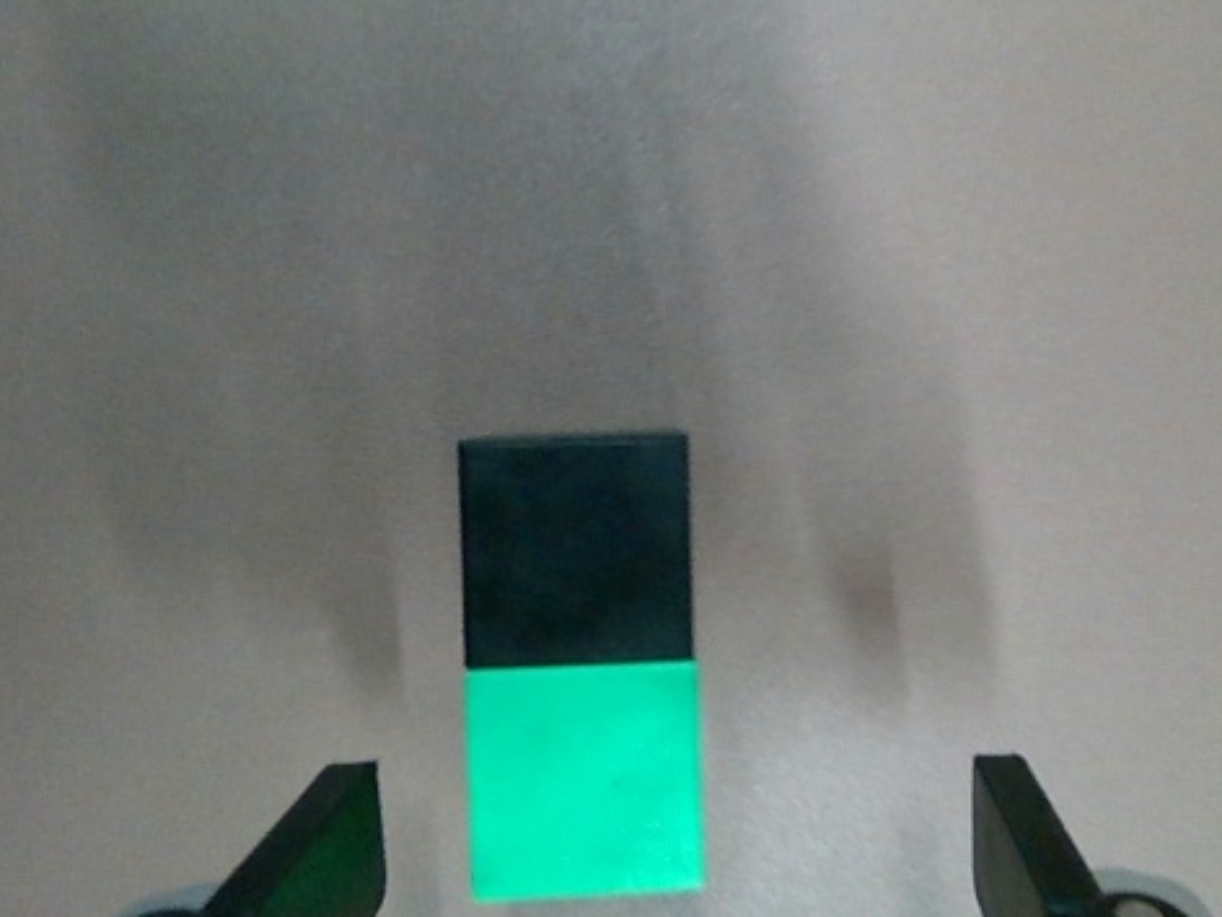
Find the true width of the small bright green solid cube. 3.3 cm.
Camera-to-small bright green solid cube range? 14.4 cm.
